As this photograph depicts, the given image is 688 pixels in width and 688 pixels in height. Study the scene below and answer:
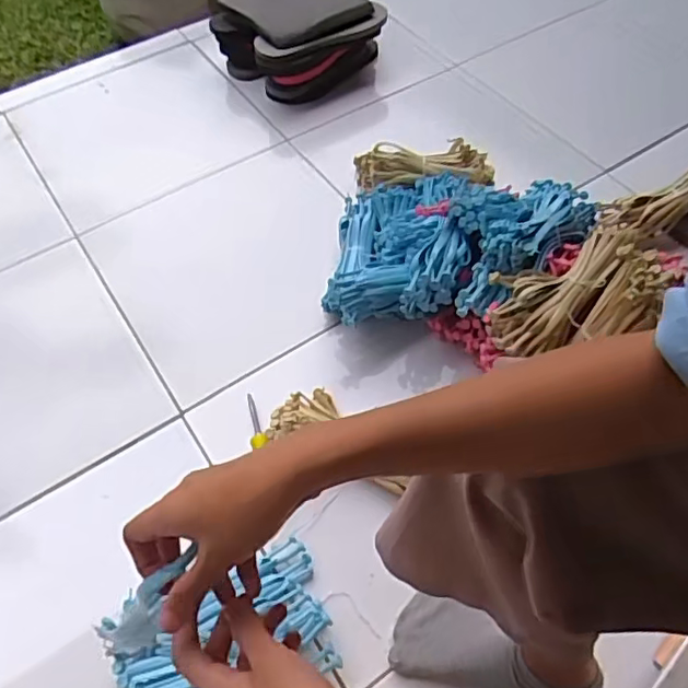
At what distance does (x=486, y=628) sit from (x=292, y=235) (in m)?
0.70

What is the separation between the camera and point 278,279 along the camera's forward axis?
1144mm

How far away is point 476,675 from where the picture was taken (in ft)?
2.10

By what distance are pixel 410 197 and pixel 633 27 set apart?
890mm

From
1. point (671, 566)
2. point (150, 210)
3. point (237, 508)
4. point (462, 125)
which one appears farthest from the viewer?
point (462, 125)

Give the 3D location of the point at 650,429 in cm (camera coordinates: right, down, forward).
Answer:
(16.5, 4.6, 34.1)

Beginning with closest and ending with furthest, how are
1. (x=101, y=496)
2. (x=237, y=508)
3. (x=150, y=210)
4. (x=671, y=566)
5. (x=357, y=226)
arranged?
(x=237, y=508)
(x=671, y=566)
(x=101, y=496)
(x=357, y=226)
(x=150, y=210)

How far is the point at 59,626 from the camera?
2.438 ft

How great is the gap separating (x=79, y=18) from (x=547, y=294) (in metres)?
1.70

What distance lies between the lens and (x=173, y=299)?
1.14 meters

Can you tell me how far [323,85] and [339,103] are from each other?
0.07m

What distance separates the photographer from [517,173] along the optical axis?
1545 millimetres

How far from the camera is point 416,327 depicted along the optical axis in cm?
86.8

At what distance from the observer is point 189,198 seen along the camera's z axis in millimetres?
1053

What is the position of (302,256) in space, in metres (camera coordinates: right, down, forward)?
(-0.072, -0.155, 1.129)

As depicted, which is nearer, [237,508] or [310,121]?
[237,508]

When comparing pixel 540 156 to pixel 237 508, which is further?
pixel 540 156

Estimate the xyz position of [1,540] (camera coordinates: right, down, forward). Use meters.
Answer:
(-0.389, 0.223, 0.756)

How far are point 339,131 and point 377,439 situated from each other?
0.95m

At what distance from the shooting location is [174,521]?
0.35 meters

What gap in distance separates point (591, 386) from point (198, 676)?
257mm

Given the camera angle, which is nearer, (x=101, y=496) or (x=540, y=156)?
(x=101, y=496)

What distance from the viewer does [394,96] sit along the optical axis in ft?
3.88
